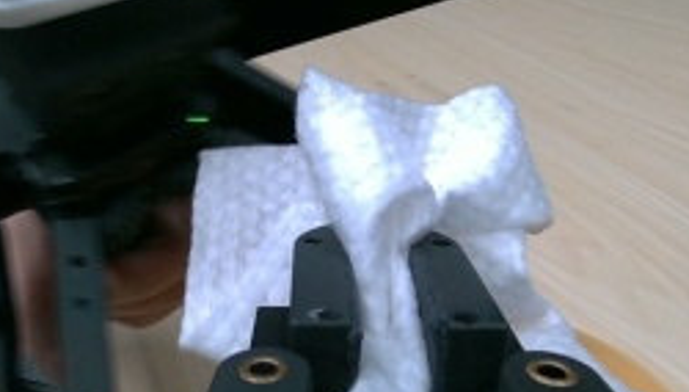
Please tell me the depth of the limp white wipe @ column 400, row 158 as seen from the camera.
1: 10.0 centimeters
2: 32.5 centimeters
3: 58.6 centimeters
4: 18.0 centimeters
1
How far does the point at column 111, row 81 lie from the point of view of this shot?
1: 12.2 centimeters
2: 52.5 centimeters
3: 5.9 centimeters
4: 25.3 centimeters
1
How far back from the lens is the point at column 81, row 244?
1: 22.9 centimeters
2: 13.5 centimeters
2
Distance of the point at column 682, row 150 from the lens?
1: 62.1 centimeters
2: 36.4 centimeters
2
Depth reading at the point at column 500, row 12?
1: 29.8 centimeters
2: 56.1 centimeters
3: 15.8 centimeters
2
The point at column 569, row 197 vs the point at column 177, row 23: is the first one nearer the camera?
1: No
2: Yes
1
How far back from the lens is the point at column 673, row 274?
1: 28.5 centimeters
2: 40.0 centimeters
1
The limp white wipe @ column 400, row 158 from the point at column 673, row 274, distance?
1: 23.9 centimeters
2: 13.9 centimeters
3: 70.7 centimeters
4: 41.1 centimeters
1
